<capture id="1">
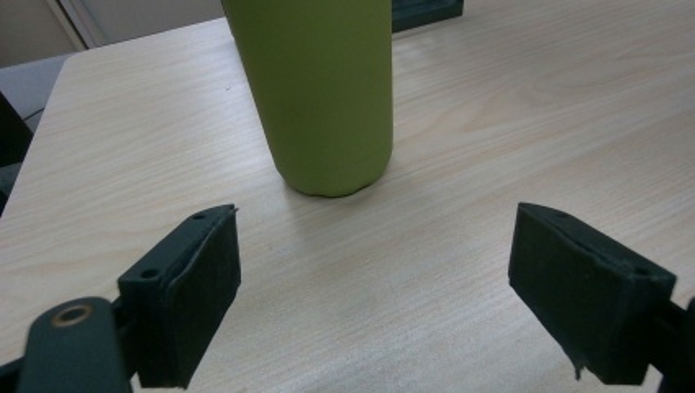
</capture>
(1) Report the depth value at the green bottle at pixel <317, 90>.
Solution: about 15.4cm
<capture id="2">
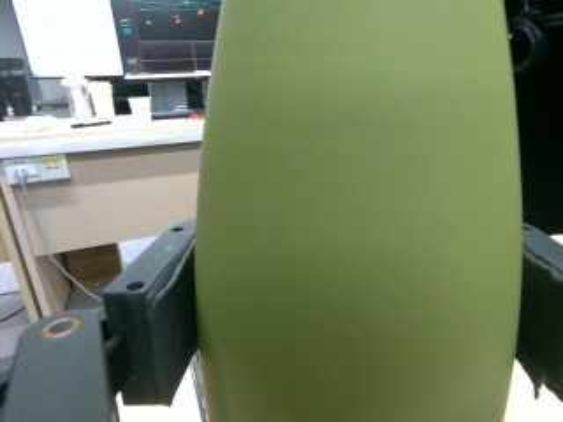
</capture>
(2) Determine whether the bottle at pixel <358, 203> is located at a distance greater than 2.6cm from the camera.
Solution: yes
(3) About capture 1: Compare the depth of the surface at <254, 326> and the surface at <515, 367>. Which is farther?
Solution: the surface at <254, 326>
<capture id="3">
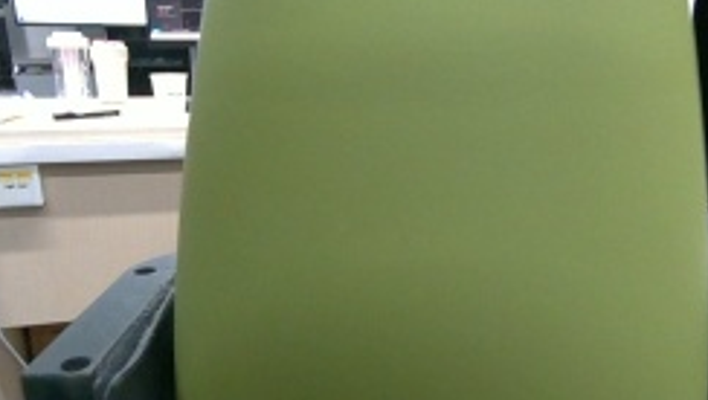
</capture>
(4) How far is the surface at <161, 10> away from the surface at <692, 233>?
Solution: about 169.8cm
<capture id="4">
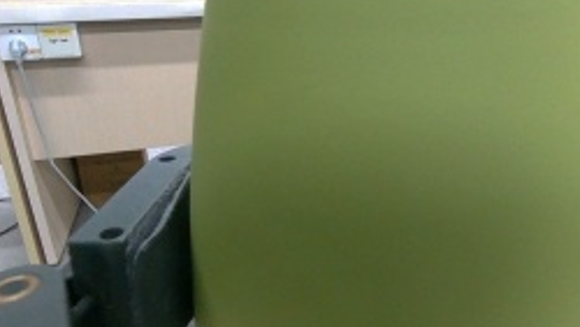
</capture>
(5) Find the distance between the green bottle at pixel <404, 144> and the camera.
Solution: about 5.9cm
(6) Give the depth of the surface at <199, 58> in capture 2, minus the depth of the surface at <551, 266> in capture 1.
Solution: 165.6cm
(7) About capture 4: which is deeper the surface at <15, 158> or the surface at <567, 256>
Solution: the surface at <15, 158>
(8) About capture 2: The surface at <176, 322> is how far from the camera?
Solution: about 8.0cm
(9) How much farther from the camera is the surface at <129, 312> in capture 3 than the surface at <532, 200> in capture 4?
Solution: 2.3cm
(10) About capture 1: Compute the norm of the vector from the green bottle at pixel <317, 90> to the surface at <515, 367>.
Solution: about 13.3cm
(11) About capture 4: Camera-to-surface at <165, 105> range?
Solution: about 137.1cm
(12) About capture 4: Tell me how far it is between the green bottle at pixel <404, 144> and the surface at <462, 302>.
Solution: about 2.2cm
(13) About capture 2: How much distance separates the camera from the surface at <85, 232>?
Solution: about 144.6cm
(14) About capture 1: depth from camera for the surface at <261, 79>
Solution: about 15.8cm
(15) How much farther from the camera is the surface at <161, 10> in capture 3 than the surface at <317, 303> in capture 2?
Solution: 154.7cm
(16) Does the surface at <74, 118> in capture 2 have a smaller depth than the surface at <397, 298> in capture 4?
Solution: no
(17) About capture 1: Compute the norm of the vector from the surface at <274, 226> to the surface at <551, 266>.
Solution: about 13.8cm
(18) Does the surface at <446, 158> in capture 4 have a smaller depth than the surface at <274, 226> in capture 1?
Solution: yes
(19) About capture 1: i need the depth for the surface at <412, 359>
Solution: about 13.3cm
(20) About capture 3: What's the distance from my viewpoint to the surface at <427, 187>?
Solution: about 6.0cm
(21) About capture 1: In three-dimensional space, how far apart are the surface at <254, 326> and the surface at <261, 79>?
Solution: about 10.7cm
